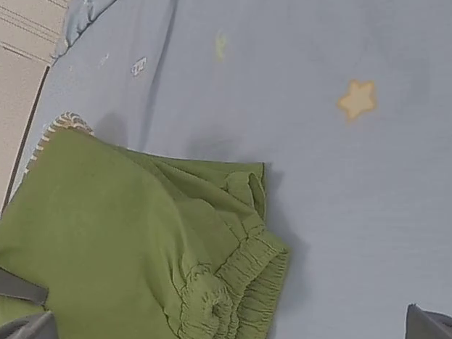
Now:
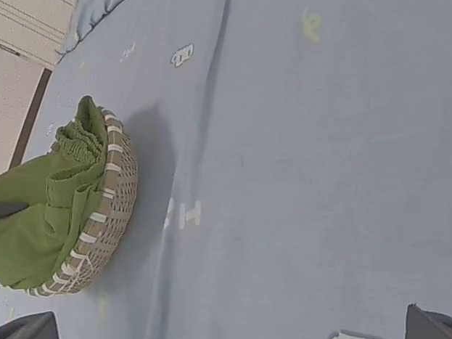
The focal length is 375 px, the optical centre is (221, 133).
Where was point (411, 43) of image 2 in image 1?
[276, 62]
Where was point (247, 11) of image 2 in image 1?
[183, 31]
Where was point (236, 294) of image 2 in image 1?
hidden
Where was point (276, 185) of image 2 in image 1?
hidden
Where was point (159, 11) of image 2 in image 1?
[127, 24]
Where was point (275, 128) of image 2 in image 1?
[188, 128]
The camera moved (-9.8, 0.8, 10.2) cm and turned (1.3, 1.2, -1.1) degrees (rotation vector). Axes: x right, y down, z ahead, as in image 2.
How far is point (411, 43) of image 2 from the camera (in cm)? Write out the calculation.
In image 1: (276, 62)
Lens distortion: too large to triangulate
Depth by eye ≈ 26.7 cm
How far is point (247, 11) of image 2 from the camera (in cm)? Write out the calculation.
In image 1: (183, 31)
Lens distortion: small
Without the rotation = (183, 31) rotated by (-1.3, -1.2, 1.1) degrees = (177, 39)
Shift in x = 177 − 247 = -70 px
Pixels from centre = 177 − 221 = -44 px
Depth = (focal length × move right − pixels from centre × move ahead) ÷ shift = (375 × (-9.8) − (-44) × 10.2) ÷ (-70) = (-3675 − (-448.8)) ÷ (-70) = -3226.2 ÷ (-70) = 46.1 cm
